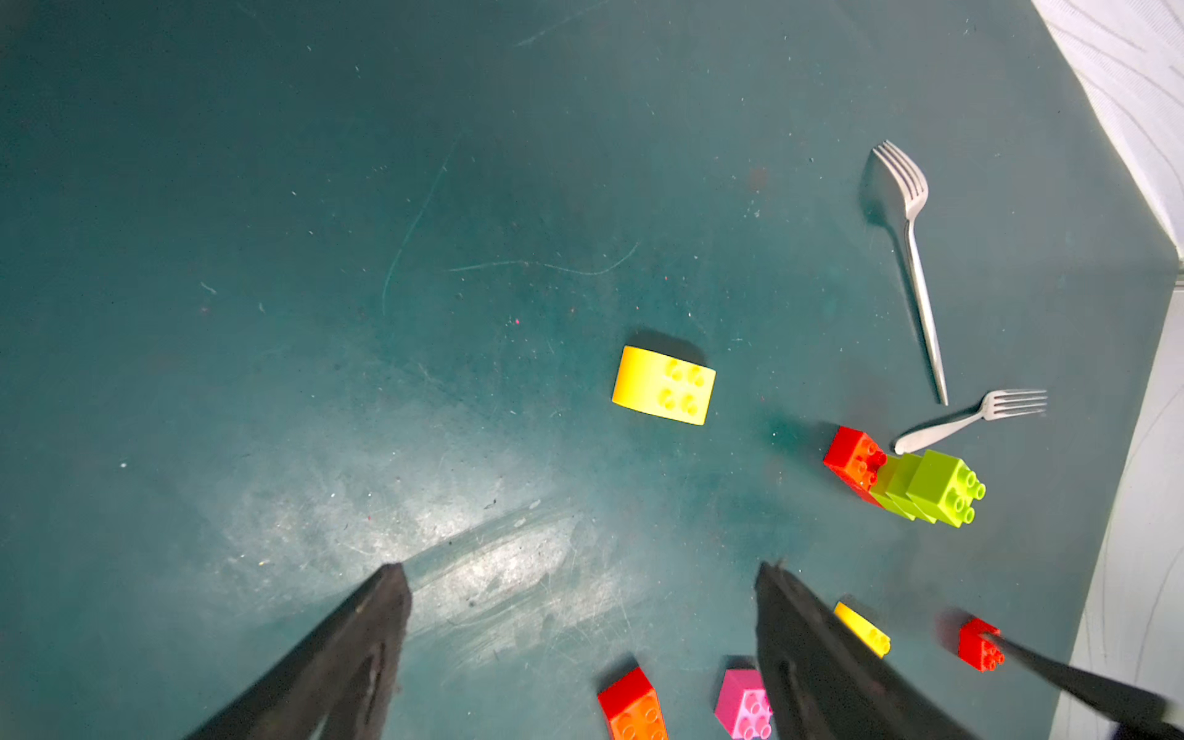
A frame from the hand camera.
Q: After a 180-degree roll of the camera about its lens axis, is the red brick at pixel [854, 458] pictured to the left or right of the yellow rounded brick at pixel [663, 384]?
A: left
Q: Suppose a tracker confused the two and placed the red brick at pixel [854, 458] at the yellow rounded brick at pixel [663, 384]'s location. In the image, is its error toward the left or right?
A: left
